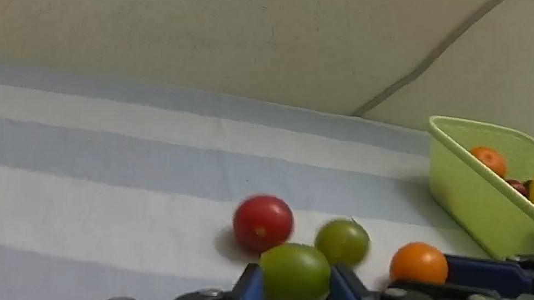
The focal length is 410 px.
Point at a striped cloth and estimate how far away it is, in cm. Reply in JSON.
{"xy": [21, 187], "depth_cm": 18.4}
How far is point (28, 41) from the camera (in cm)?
30.9
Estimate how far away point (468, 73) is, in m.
0.449
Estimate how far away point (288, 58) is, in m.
0.391
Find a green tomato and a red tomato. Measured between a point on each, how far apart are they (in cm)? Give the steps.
Green tomato: pixel (295, 277), depth ≈ 15.9 cm
Red tomato: pixel (263, 222), depth ≈ 19.0 cm
Offset in the image plane ≈ 2.4 cm
Depth offset = 19.0 − 15.9 = 3.1 cm
Total distance = √(offset in the image plane² + depth offset²) = √(2.4² + 3.1²) = 3.9 cm
